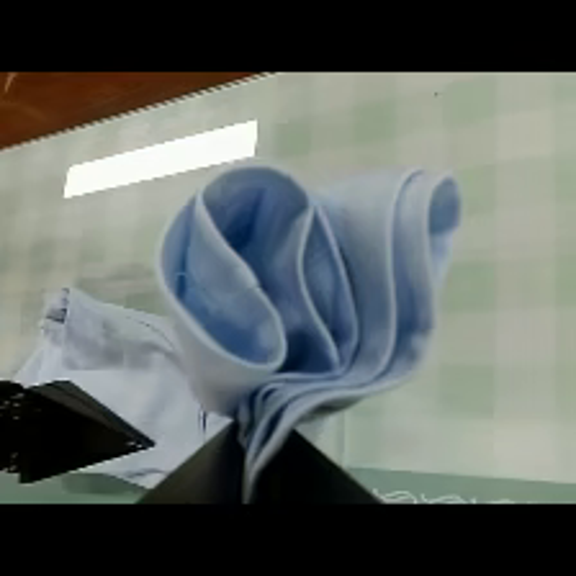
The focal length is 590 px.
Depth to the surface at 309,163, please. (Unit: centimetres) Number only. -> 52.2
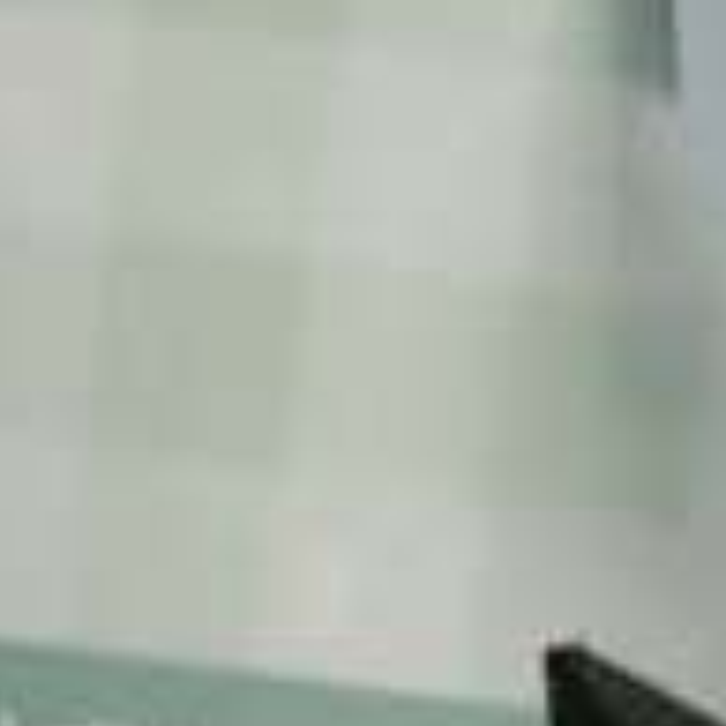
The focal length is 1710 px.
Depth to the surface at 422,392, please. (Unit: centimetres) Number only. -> 34.2
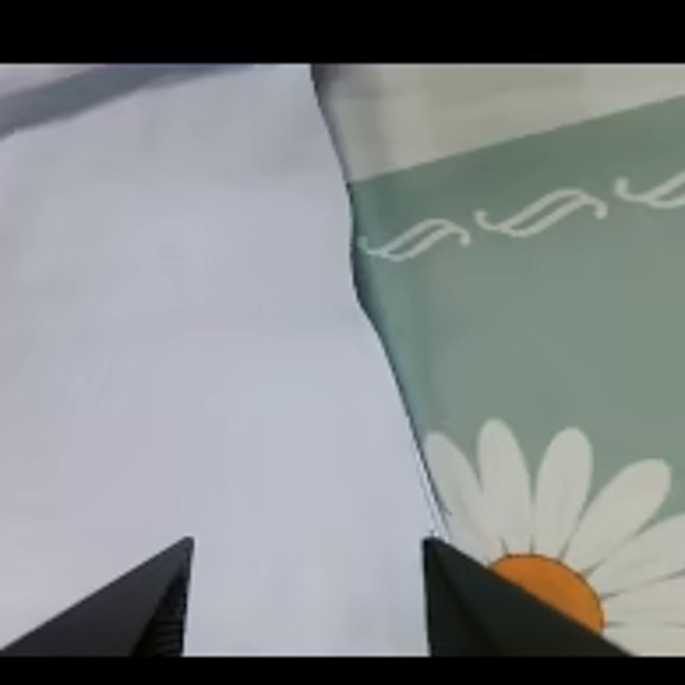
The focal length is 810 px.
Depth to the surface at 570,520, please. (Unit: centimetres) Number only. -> 23.4
